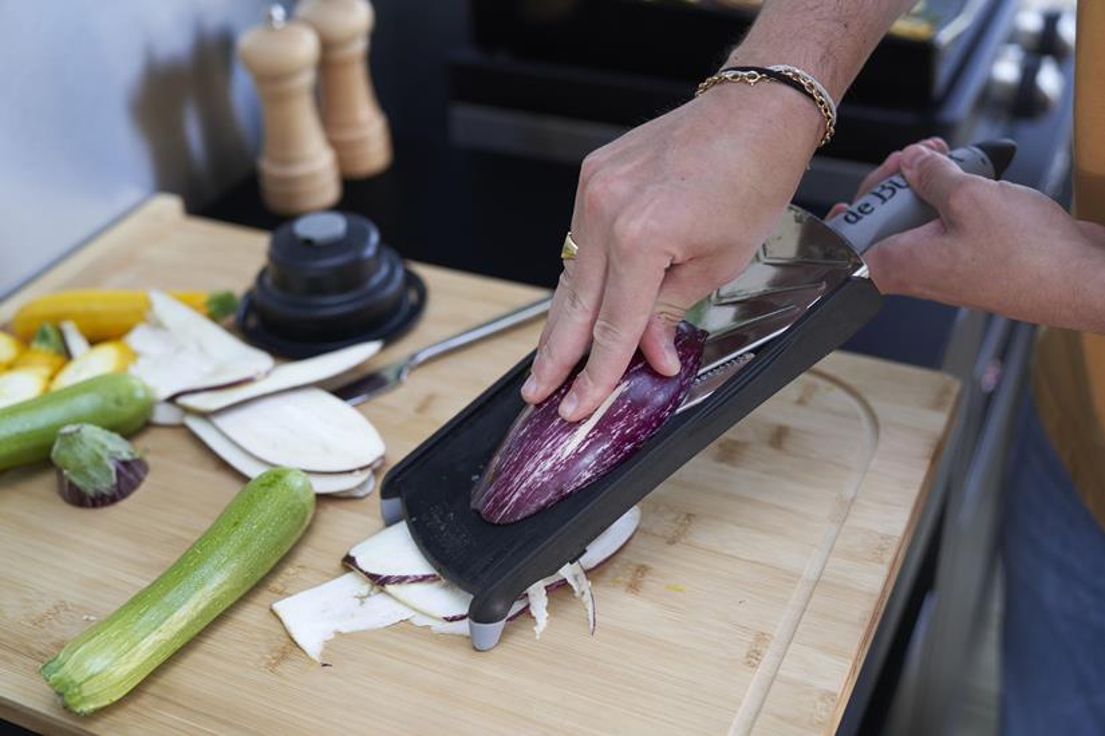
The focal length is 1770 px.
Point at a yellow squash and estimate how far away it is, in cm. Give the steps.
Location: (111, 311)
Edges: (12, 319), (237, 300)
Apparent span = √((237 − 12)² + (319 − 300)²) = 226 px
Actual span ≈ 13.4 cm
Depth = focal length × actual span / apparent span = 1770 × 13.4 / 226 = 104.9 cm
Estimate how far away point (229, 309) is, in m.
1.068
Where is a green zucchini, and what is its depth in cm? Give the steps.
Location: (184, 592)
Edges: (63, 699), (310, 482)
Apparent span = √((310 − 63)² + (699 − 482)²) = 329 px
Actual span ≈ 15.7 cm
Depth = focal length × actual span / apparent span = 1770 × 15.7 / 329 = 84.5 cm
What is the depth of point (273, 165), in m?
1.246
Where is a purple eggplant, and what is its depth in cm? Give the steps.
Location: (587, 440)
Edges: (474, 507), (705, 341)
Apparent span = √((705 − 474)² + (507 − 341)²) = 284 px
Actual span ≈ 13.8 cm
Depth = focal length × actual span / apparent span = 1770 × 13.8 / 284 = 86.0 cm
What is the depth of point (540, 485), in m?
0.851
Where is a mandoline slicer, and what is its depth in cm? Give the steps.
Location: (723, 392)
Edges: (434, 564), (1013, 146)
Apparent span = √((1013 − 434)² + (564 − 146)²) = 714 px
Actual span ≈ 35.4 cm
Depth = focal length × actual span / apparent span = 1770 × 35.4 / 714 = 87.8 cm
